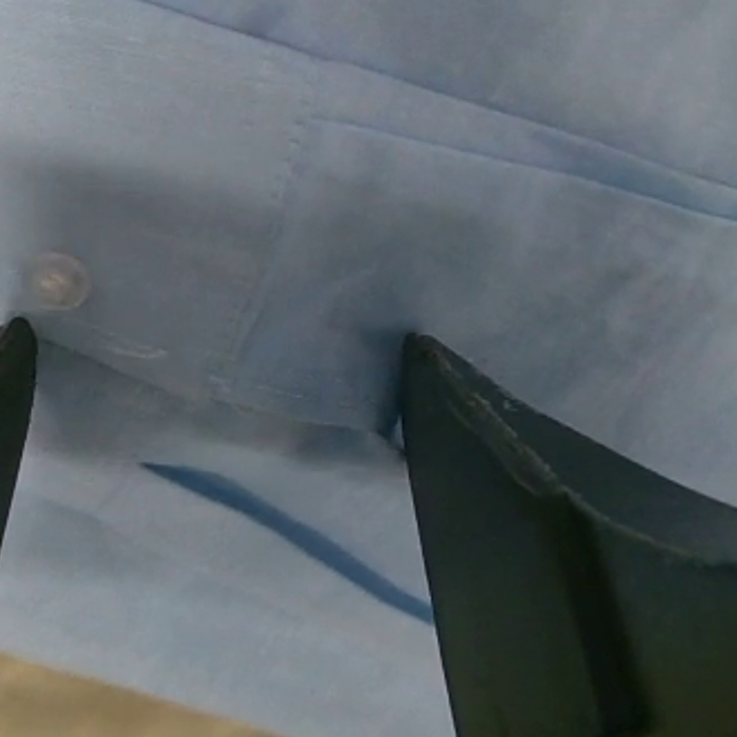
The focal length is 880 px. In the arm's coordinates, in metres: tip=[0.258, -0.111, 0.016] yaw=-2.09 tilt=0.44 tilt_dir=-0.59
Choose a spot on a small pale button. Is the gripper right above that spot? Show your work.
Small pale button: pixel (56, 280)
Spot straight below the gripper: (215, 324)
Error right in the image ≈ -0.028 m
Error up in the image ≈ 0.008 m
Image right, in the arm's axes = (cos(yaw), sin(yaw)) = (cos(-2.09), sin(-2.09)) = (-0.496, -0.868)
Image up, in the arm's axes = (-sin(yaw), cos(yaw)) = (0.868, -0.496)
Move = error right · image right + error up · image up = -0.028 · (-0.496, -0.868) + 0.008 · (0.868, -0.496) = (0.021, 0.020) m
Target = tip + move = (0.258, -0.111) + (0.021, 0.020) = (0.279, -0.091) m
Distance to move = √(0.021² + 0.020²) = 0.029 m
Lined up (within 0.02 m)? 0.029 ≥ 0.02, so no
